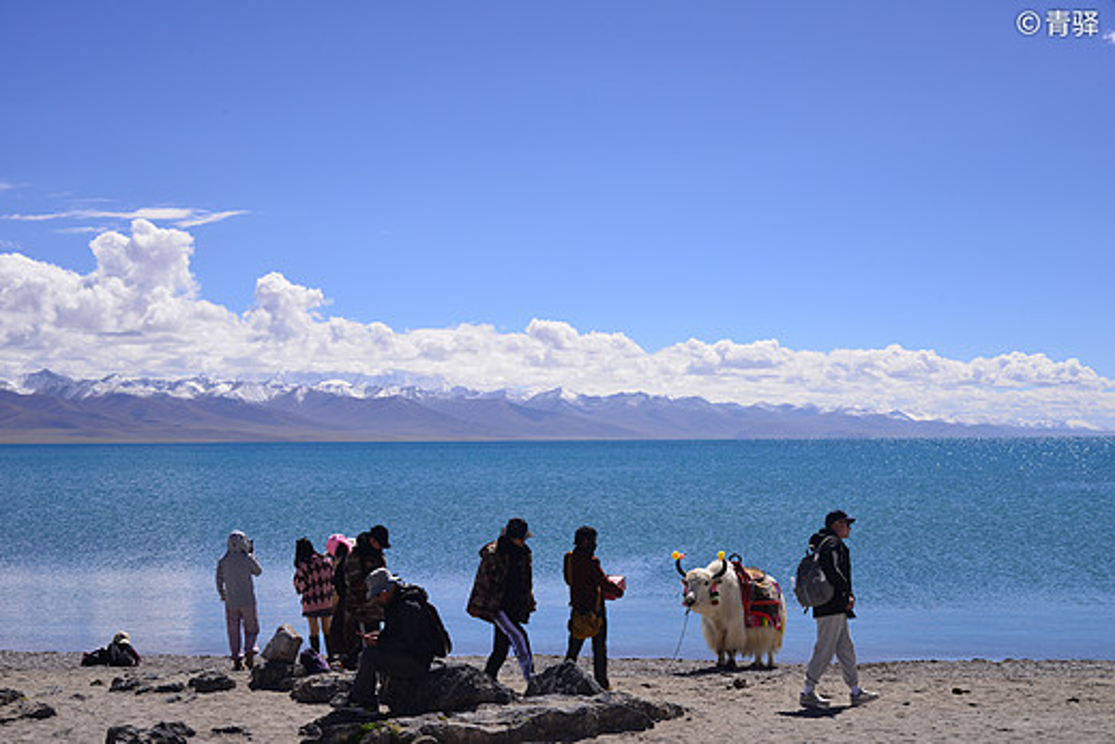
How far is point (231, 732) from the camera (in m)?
9.195
